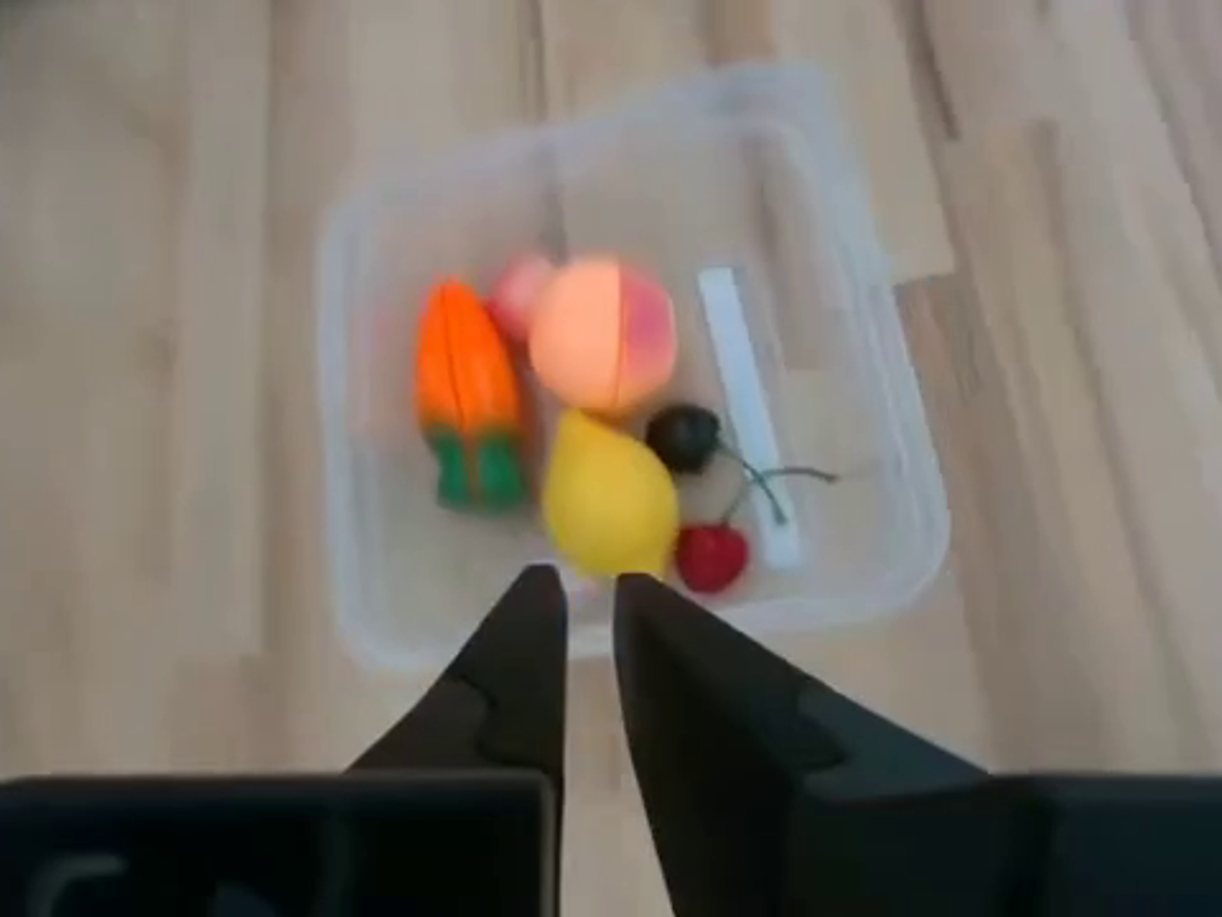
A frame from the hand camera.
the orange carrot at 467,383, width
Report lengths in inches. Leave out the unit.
1.5
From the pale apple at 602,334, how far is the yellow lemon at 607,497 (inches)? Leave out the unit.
2.1
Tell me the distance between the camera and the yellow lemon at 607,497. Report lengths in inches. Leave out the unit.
10.0
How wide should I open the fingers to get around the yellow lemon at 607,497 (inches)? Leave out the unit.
1.7
